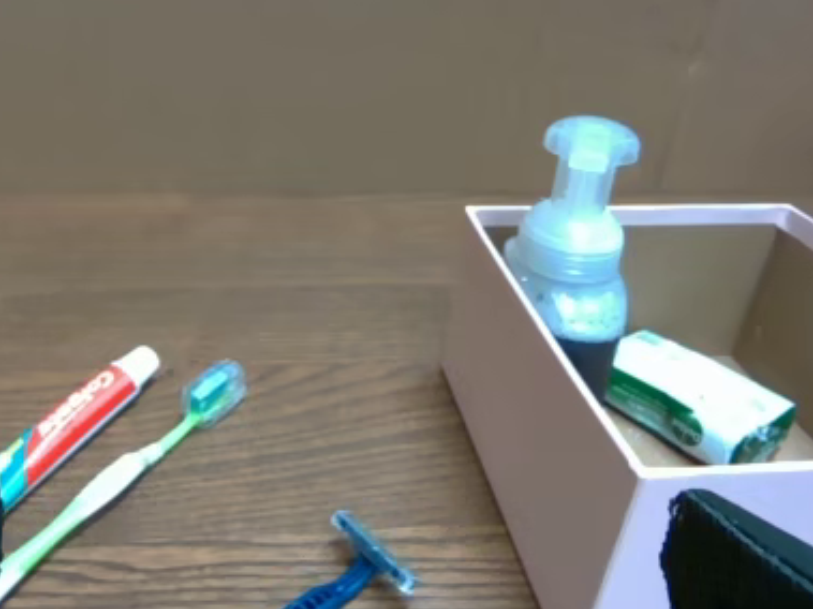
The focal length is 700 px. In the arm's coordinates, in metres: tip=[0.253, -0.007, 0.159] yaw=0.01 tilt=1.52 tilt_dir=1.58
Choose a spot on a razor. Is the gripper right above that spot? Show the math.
Razor: at (340, 599)
Spot straight below the gripper: below the picture
Gap right in the picture ~ 0.012 m
Gap up in the picture ~ 0.106 m
Picture right, in the arm's axes = (cos(yaw), sin(yaw)) = (cos(0.01), sin(0.01)) = (1.000, 0.010)
Picture up, in the arm's axes = (-sin(yaw), cos(yaw)) = (-0.010, 1.000)
Move = gap right * picture right + gap up * picture up = 0.012 * (1.000, 0.010) + 0.106 * (-0.010, 1.000) = (0.011, 0.106) m
New position = tip + move = (0.253, -0.007) + (0.011, 0.106) = (0.264, 0.099) m
Length of the move = sqrt(0.011**2 + 0.106**2) = 0.107 m
Lined up (within 0.02 m)? 0.107 >= 0.02, so no
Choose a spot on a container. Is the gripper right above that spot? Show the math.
Container: at (543, 459)
Spot straight below the gripper: below the picture
Gap right in the picture ~ 0.085 m
Gap up in the picture ~ 0.126 m
Picture right, in the arm's axes = (cos(yaw), sin(yaw)) = (cos(0.01), sin(0.01)) = (1.000, 0.010)
Picture up, in the arm's axes = (-sin(yaw), cos(yaw)) = (-0.010, 1.000)
Move = gap right * picture right + gap up * picture up = 0.085 * (1.000, 0.010) + 0.126 * (-0.010, 1.000) = (0.084, 0.127) m
New position = tip + move = (0.253, -0.007) + (0.084, 0.127) = (0.337, 0.120) m
Length of the move = sqrt(0.084**2 + 0.127**2) = 0.152 m
Lined up (within 0.02 m)? 0.152 >= 0.02, so no
